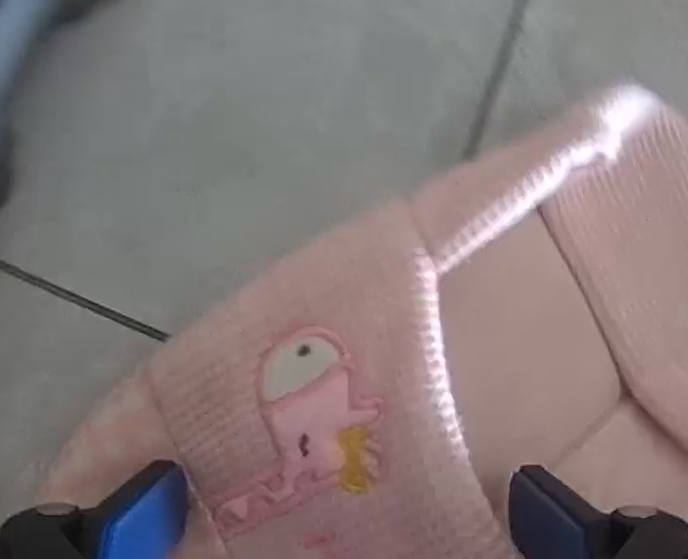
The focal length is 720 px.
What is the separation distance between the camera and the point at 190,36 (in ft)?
0.818

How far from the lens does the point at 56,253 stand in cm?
22.6

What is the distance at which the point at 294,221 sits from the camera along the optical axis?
23.8cm

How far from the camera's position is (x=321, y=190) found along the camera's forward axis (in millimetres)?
242

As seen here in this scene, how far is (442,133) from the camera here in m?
0.252

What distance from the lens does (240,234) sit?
0.235 m

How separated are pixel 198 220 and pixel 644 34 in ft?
0.663

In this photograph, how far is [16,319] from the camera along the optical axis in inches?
8.62

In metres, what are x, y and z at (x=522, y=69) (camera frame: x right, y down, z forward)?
(0.069, -0.082, 0.263)

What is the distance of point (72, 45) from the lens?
0.798ft

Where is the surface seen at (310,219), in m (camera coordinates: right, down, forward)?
(-0.011, -0.020, 0.239)

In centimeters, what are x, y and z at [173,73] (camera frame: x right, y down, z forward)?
(-6.1, -7.5, 24.5)

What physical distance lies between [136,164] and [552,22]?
0.567 ft

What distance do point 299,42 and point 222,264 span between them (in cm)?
8.9

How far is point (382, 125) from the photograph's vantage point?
250mm
